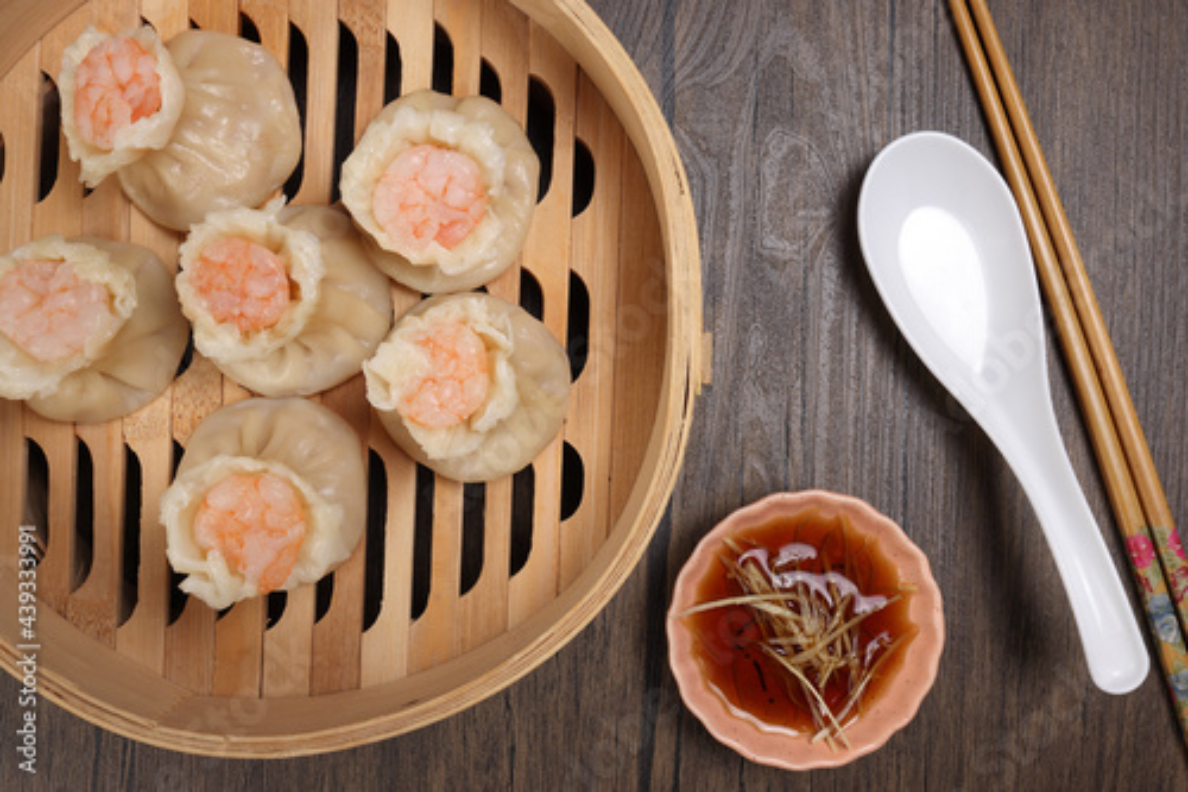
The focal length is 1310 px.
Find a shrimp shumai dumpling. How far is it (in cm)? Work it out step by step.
Position in the image: (283, 298)
Endpoints: (181, 250), (378, 341)
Apparent size = sqrt((378 - 181)**2 + (341 - 250)**2) = 217 px
True size ~ 4.9 cm
Distance = focal length * true size / apparent size = 1310 * 4.9 / 217 = 29.6 cm
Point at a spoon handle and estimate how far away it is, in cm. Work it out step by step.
Position in the image: (1082, 562)
Endpoints: (1029, 434), (1132, 688)
Apparent size = sqrt((1132 - 1029)**2 + (688 - 434)**2) = 274 px
True size ~ 6.7 cm
Distance = focal length * true size / apparent size = 1310 * 6.7 / 274 = 32.0 cm
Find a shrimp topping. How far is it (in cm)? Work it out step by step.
Position in the image: (253, 526)
Endpoints: (219, 481), (288, 576)
Apparent size = sqrt((288 - 219)**2 + (576 - 481)**2) = 117 px
True size ~ 2.6 cm
Distance = focal length * true size / apparent size = 1310 * 2.6 / 117 = 29.1 cm
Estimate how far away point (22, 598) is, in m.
0.302
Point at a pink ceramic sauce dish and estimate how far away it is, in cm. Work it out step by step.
Position in the image: (806, 631)
Endpoints: (723, 743), (885, 517)
Apparent size = sqrt((885 - 723)**2 + (743 - 517)**2) = 278 px
True size ~ 6.6 cm
Distance = focal length * true size / apparent size = 1310 * 6.6 / 278 = 31.1 cm
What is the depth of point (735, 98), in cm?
33.1
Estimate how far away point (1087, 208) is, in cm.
33.6
